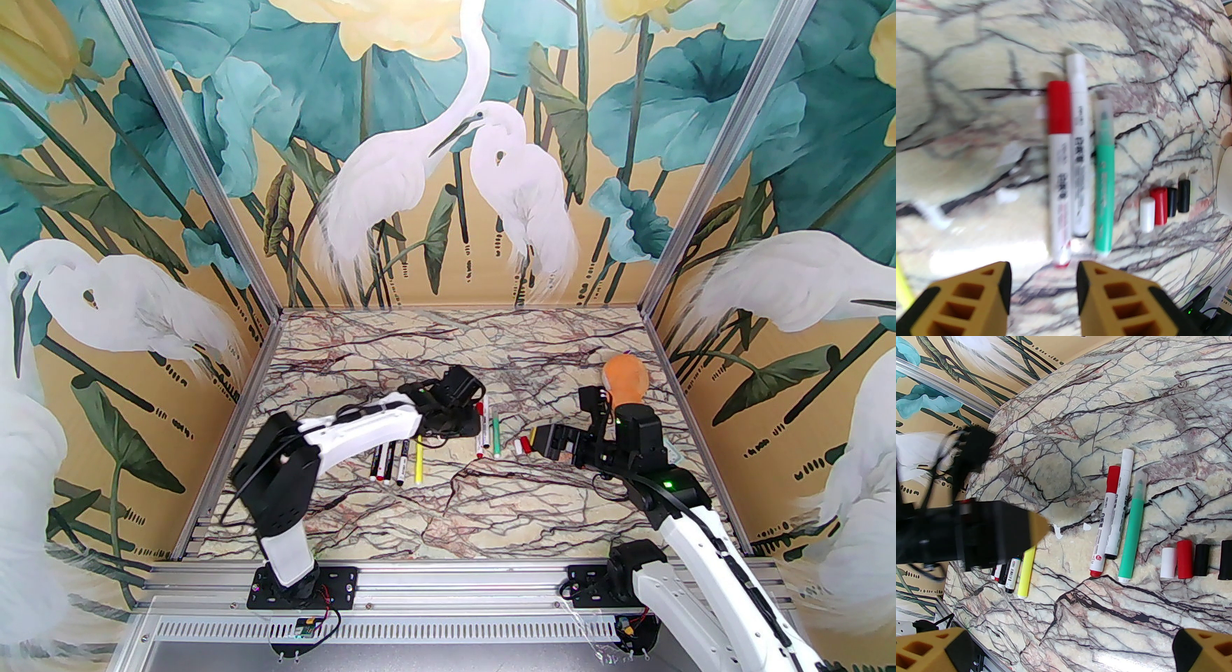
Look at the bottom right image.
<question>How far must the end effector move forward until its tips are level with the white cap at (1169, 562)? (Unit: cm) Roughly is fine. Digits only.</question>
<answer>12</answer>
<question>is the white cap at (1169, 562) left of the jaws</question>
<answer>no</answer>
